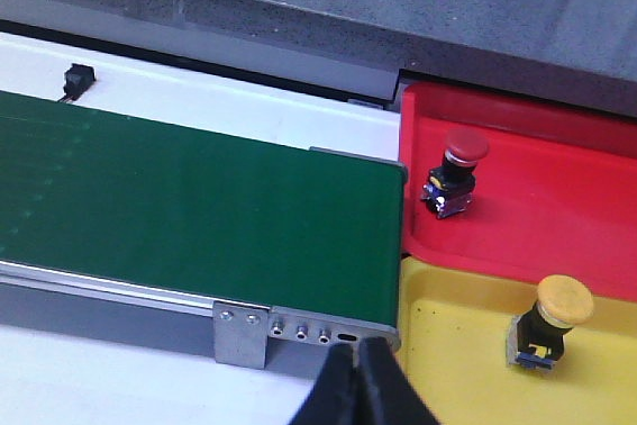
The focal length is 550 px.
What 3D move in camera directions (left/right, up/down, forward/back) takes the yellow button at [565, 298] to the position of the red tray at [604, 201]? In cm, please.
Right by 11cm; up by 7cm; forward by 19cm
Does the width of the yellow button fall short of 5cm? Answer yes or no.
Yes
